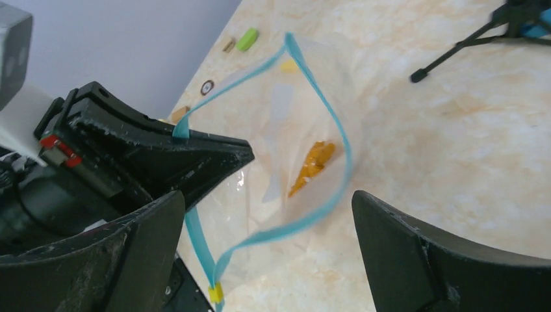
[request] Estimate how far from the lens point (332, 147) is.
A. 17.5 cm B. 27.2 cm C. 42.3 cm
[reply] C
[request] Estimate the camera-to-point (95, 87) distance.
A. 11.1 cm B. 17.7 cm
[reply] B
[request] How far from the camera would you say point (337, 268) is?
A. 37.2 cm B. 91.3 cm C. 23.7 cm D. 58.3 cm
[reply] A
